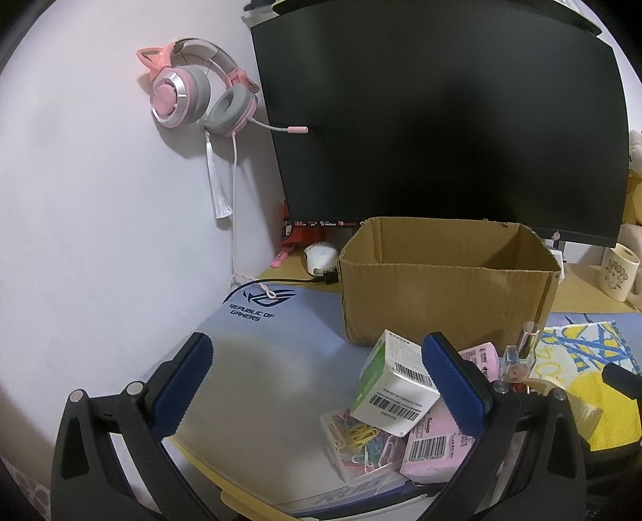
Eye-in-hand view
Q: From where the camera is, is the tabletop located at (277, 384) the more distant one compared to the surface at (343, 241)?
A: no
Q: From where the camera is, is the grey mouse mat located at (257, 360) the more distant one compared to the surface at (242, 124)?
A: no
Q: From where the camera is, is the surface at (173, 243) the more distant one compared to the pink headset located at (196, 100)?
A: yes
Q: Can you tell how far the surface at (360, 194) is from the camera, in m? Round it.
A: 0.34 meters
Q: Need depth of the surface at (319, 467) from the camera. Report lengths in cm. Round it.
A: 15 centimeters
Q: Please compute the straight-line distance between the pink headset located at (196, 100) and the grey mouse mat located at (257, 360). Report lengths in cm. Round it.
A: 34 centimeters
